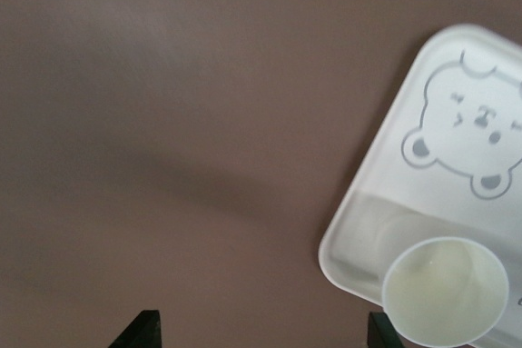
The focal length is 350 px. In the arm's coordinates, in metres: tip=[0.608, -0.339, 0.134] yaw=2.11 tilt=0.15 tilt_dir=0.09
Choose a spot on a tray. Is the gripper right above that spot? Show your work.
Tray: pixel (467, 159)
Where the gripper would land: (285, 232)
Error right in the picture ≈ 0.146 m
Error up in the picture ≈ 0.063 m
Picture right, in the arm's axes = (cos(yaw), sin(yaw)) = (cos(2.11), sin(2.11)) = (-0.513, 0.858)
Picture up, in the arm's axes = (-sin(yaw), cos(yaw)) = (-0.858, -0.513)
Move = error right × picture right + error up × picture up = 0.146 × (-0.513, 0.858) + 0.063 × (-0.858, -0.513) = (-0.129, 0.093) m
New position = tip + move = (0.608, -0.339) + (-0.129, 0.093) = (0.479, -0.246) m
Length of the move = √((-0.129)² + 0.093²) = 0.159 m
Lined up (within 0.02 m)? 0.159 ≥ 0.02, so no
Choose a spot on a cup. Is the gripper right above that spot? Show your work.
Cup: pixel (445, 288)
Where the gripper would land: (285, 232)
Error right in the picture ≈ 0.138 m
Error up in the picture ≈ -0.049 m
Picture right, in the arm's axes = (cos(yaw), sin(yaw)) = (cos(2.11), sin(2.11)) = (-0.513, 0.858)
Picture up, in the arm's axes = (-sin(yaw), cos(yaw)) = (-0.858, -0.513)
Move = error right × picture right + error up × picture up = 0.138 × (-0.513, 0.858) + (-0.049) × (-0.858, -0.513) = (-0.029, 0.144) m
New position = tip + move = (0.608, -0.339) + (-0.029, 0.144) = (0.579, -0.195) m
Length of the move = √((-0.029)² + 0.144²) = 0.147 m
Lined up (within 0.02 m)? 0.147 ≥ 0.02, so no
